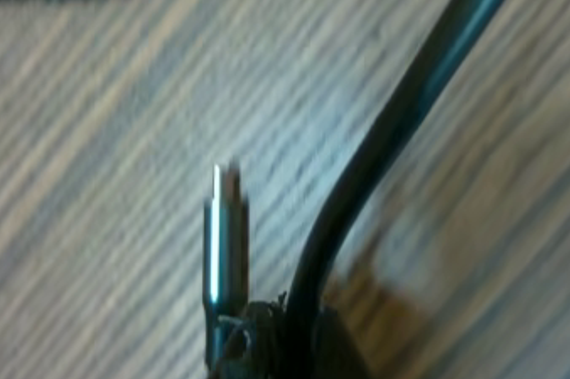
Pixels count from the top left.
How much reach is still needed along the approach axis to get level with the silver-tipped plug at pixel (226, 243)?
Answer:
0.032 m.
Work out how far left or right the silver-tipped plug at pixel (226, 243) is from the claw.
Answer:
0.018 m to the left.
